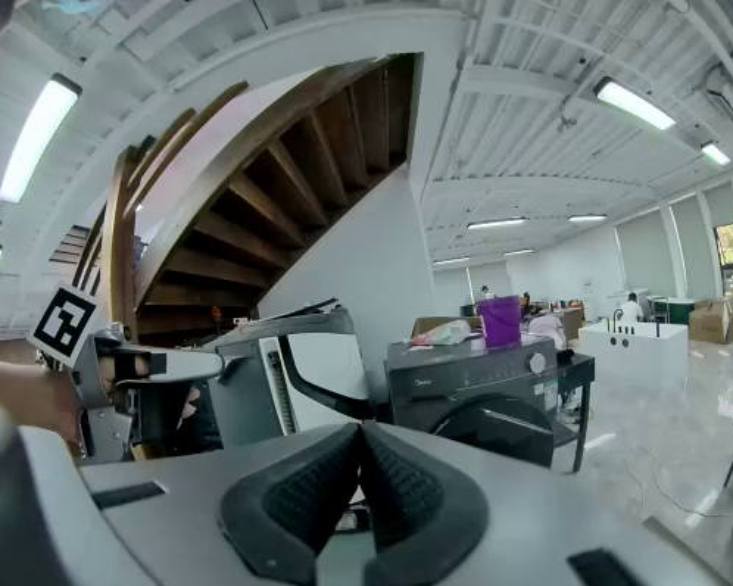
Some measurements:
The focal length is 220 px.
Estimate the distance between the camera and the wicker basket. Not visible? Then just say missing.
missing
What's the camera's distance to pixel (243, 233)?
1.46 meters
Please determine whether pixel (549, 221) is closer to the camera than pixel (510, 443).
no
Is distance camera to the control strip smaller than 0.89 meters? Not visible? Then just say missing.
yes
